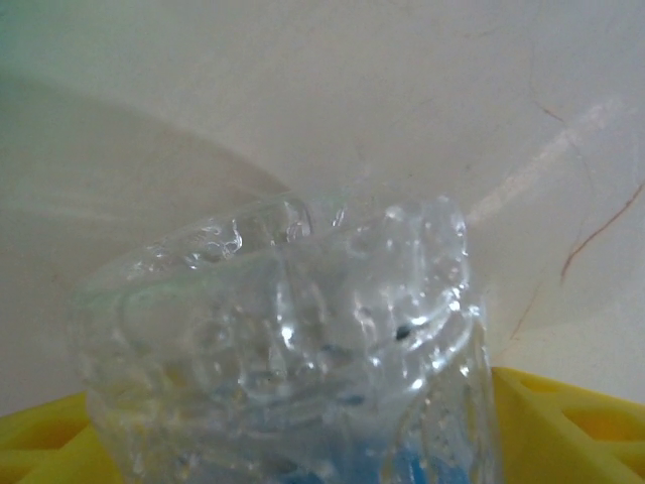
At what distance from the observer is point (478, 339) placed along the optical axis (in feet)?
0.328

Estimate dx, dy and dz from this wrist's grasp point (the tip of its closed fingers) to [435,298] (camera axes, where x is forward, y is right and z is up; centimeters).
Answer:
(-0.1, 2.5, 2.1)

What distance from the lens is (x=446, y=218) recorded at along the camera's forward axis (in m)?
0.094

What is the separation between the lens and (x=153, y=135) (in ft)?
0.294

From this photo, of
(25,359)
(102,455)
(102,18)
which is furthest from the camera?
(25,359)

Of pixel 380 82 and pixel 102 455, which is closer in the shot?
pixel 102 455

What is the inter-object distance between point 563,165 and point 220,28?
0.268 ft

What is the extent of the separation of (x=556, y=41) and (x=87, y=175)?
4.26 inches

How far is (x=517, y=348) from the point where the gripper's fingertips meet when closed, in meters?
0.050

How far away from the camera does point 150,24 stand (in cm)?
8.4

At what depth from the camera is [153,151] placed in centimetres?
9.1

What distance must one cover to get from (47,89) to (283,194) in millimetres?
57

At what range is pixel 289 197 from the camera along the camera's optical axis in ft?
0.303

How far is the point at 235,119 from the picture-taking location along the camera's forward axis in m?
0.088

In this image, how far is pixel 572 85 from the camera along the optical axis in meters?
0.084

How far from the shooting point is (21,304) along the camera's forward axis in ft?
0.333

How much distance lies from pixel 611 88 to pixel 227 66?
0.273 feet

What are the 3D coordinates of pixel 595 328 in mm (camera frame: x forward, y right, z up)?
(101, 70, -22)

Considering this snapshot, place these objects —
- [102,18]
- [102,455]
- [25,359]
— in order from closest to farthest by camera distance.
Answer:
1. [102,455]
2. [102,18]
3. [25,359]

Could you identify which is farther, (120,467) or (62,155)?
(62,155)

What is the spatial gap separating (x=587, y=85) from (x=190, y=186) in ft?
0.297

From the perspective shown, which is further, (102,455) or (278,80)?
(278,80)

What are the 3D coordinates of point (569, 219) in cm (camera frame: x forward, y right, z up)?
(9.3, 5.8, 0.5)

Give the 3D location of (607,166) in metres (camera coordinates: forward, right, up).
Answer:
(0.089, 0.065, 0.017)

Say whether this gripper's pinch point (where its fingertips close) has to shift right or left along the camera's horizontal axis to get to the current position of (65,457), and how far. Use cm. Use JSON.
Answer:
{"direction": "left", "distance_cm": 4.0}
